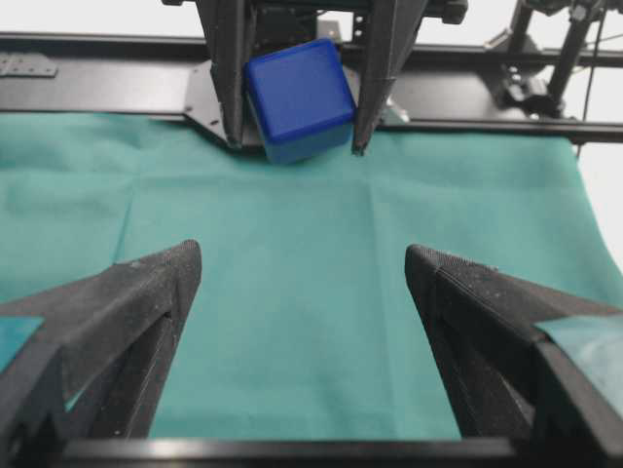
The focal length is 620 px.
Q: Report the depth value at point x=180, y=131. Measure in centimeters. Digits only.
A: 66.6
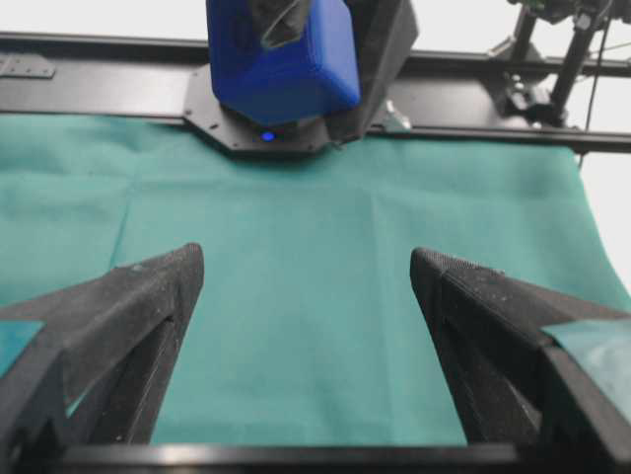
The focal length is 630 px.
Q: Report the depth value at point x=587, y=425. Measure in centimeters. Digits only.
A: 8.7
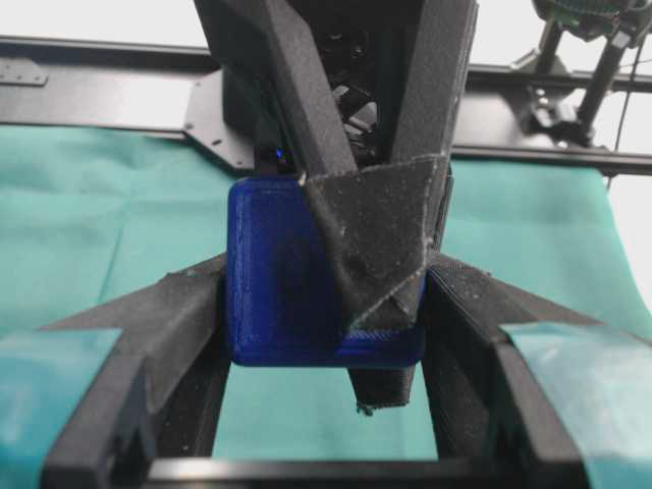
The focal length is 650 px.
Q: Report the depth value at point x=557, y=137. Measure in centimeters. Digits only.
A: 71.1
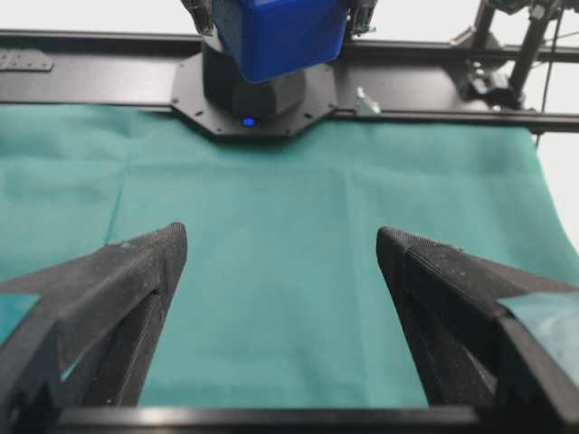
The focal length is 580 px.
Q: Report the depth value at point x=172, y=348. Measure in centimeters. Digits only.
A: 47.1
